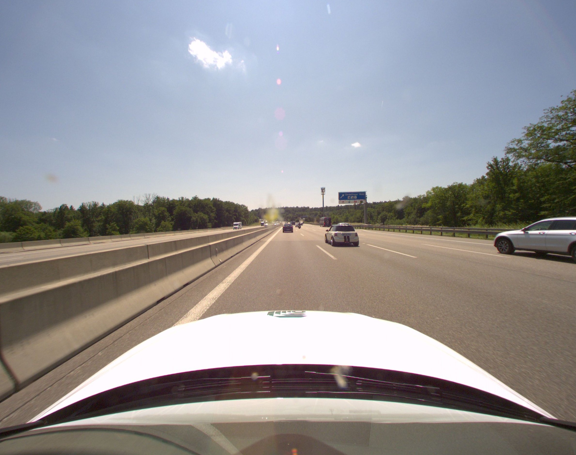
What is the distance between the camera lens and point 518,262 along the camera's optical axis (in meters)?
8.88

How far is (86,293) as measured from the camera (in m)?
3.11

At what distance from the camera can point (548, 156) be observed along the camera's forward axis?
43828mm

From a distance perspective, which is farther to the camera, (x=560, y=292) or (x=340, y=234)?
(x=340, y=234)

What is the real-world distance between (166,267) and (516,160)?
68.5 metres

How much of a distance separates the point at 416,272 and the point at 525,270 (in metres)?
3.50

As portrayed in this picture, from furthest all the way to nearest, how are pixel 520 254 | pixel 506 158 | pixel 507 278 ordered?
pixel 506 158 > pixel 520 254 > pixel 507 278

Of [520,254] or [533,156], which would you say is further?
[533,156]

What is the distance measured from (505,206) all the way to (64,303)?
73.3m

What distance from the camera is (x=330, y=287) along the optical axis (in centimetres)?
568

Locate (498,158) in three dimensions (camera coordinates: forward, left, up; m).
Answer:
(56.98, -50.28, 16.29)

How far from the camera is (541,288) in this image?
5467 millimetres

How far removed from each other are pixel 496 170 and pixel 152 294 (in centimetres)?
7654

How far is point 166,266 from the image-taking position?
518 centimetres

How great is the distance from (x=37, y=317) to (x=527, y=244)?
14812 mm

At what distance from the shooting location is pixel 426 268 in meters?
7.73

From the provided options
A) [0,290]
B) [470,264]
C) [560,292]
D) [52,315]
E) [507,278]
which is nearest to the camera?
[52,315]

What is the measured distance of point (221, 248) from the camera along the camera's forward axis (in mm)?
9544

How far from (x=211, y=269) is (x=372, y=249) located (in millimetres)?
9247

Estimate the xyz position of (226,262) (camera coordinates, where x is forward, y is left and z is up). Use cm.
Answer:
(937, 249, -138)

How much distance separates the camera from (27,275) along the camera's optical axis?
4.10 m

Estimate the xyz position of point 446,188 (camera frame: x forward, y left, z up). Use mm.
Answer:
(80377, -53567, 13010)

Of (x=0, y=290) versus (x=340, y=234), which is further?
(x=340, y=234)
